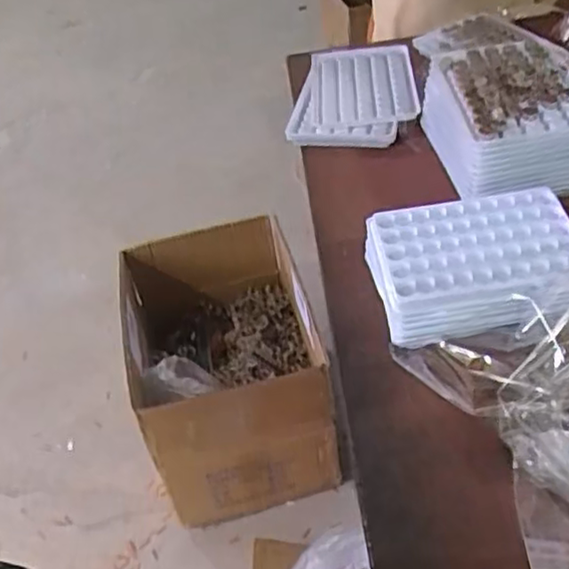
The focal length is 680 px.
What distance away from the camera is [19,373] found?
147.3cm

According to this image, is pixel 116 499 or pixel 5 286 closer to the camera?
pixel 116 499

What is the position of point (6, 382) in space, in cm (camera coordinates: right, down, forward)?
(-59.9, 21.2, 148.0)

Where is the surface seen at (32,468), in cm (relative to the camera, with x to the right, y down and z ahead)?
(-48.5, 35.5, 131.9)

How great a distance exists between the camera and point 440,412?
38.1 centimetres

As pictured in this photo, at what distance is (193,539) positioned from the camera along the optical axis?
1.128 meters

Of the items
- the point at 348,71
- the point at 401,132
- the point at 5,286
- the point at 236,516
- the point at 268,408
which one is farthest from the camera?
the point at 5,286

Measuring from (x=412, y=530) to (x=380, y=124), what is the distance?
0.347 meters

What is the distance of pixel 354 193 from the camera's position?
1.682 ft

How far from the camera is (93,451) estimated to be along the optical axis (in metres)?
1.271

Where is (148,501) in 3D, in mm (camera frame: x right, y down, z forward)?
(-232, 373, 1171)

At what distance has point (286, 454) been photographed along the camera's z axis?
1016mm

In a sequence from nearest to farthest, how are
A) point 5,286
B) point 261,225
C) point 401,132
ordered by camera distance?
1. point 401,132
2. point 261,225
3. point 5,286

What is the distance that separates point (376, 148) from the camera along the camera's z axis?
573mm

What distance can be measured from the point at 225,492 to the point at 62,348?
57.8cm

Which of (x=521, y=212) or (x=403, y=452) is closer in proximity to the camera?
(x=403, y=452)

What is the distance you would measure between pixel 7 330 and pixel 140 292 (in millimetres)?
481

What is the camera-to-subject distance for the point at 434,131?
539mm

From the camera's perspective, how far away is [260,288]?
1.301 meters

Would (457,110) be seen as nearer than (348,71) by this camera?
Yes

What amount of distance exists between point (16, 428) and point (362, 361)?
1.191 metres

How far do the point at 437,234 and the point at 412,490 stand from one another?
0.540 ft

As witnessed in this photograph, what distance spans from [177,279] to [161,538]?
1.479 ft
